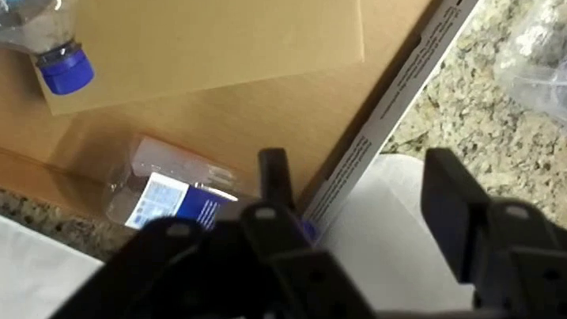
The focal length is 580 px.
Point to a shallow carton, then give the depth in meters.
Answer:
(221, 115), 0.479 meters

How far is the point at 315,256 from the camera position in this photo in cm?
10.5

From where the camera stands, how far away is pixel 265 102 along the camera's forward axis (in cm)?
48.4

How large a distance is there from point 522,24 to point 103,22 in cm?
36.5

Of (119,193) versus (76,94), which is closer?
(76,94)

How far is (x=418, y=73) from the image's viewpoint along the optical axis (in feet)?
1.588

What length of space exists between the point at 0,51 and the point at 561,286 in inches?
16.01

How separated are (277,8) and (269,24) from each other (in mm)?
12

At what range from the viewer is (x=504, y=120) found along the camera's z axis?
570 millimetres

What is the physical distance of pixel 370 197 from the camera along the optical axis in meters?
0.501

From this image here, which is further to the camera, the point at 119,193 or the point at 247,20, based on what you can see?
the point at 119,193

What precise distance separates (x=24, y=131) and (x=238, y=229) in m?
0.364

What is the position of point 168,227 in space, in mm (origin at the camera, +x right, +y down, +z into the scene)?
(-23, 14, 118)

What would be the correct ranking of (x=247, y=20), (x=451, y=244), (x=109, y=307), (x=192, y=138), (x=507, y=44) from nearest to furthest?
(x=109, y=307)
(x=451, y=244)
(x=247, y=20)
(x=192, y=138)
(x=507, y=44)

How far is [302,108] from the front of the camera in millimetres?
497

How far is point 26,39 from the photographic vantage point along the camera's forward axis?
0.329 metres

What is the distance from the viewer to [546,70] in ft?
1.755

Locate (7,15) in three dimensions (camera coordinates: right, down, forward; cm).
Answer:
(-15.5, -8.1, 31.6)
